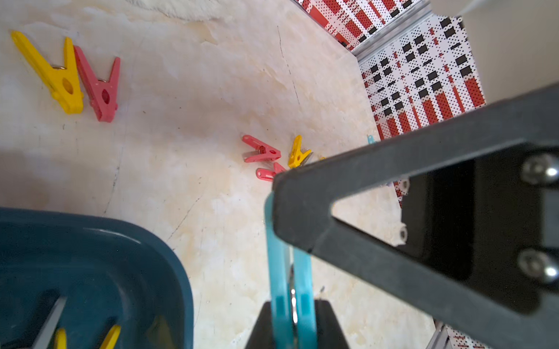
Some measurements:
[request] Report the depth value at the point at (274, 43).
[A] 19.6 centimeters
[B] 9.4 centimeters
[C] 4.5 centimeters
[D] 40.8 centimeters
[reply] D
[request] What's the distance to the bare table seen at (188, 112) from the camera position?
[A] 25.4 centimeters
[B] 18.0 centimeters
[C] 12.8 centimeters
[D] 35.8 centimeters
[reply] A
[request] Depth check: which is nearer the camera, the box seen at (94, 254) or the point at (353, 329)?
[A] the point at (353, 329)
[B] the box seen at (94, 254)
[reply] B
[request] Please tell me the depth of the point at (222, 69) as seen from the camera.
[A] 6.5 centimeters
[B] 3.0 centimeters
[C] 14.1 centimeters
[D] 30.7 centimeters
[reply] D
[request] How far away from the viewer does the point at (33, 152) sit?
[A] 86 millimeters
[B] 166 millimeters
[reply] B
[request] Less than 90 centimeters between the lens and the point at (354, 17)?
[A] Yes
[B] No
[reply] A
